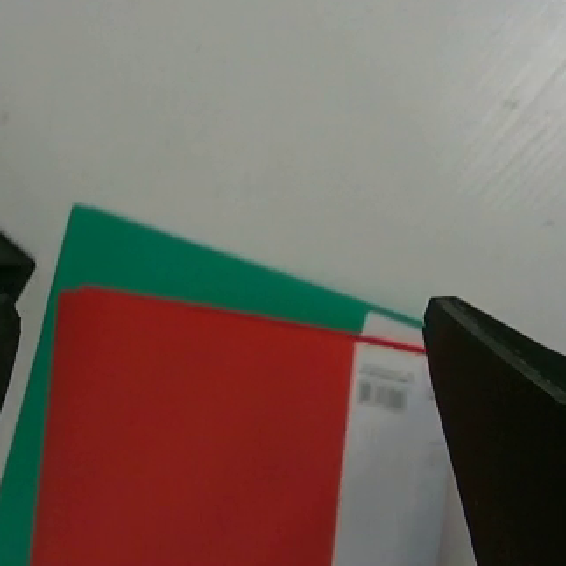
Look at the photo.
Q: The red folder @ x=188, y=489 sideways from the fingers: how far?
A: left by 0.026 meters
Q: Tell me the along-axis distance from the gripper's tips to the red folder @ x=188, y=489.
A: 0.051 meters
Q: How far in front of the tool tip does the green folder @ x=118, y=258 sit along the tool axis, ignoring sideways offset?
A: 0.173 meters
